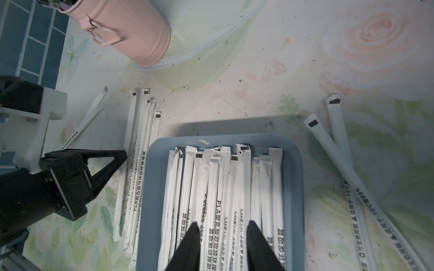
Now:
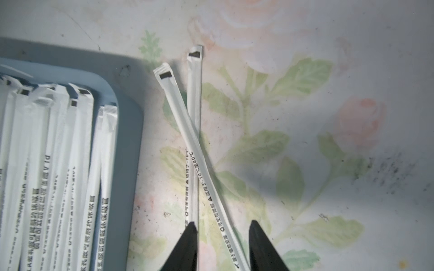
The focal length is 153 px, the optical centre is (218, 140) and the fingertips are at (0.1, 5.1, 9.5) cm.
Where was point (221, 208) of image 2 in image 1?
[409, 249]
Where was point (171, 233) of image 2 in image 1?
out of view
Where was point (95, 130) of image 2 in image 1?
[252, 177]
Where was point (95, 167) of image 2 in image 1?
[257, 208]
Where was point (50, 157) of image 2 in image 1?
[220, 202]
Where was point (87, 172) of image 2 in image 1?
[249, 213]
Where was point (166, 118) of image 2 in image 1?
[313, 158]
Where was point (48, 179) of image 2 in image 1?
[220, 221]
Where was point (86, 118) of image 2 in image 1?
[247, 168]
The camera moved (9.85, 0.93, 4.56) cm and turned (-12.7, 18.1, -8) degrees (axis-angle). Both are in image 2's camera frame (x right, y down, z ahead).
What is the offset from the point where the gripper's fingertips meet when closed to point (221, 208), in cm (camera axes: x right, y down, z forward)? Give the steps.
Match in image 1: (409, 249)
Lens distortion: small
Corrected for the turn = (409, 249) rotated by (12.7, -18.1, 8) degrees = (297, 200)
Shift in x = 297 - 221 = 76 px
Pixels from centre = 297 - 218 = 79 px
Depth = (focal length * move right - pixels from centre * move ahead) / shift = (153 * 9.85 - 79 * 4.56) / 76 = (1507.05 - 360.24) / 76 = 1146.81 / 76 = 15.1 cm
Right of the camera ≈ 0.3 cm
Down from the camera ≈ 6.3 cm
From the fingertips = (right, down, depth) - fingertips = (0.3, 6.3, 15.1) - (0.1, 5.1, 9.5) = (0.2, 1.2, 5.6) cm
If I closed now, would that point be between the fingertips? no
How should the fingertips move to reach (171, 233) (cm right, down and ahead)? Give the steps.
Match in image 1: out of view, so can't triangulate
Depth by eye ≈ 15.5 cm
Right of the camera ≈ -4.8 cm
Down from the camera ≈ 8.9 cm
From the fingertips = (right, down, depth) - fingertips = (-4.8, 8.9, 15.5) - (0.1, 5.1, 9.5) = (-4.9, 3.8, 6.0) cm
If I closed now, would that point be between the fingertips? no
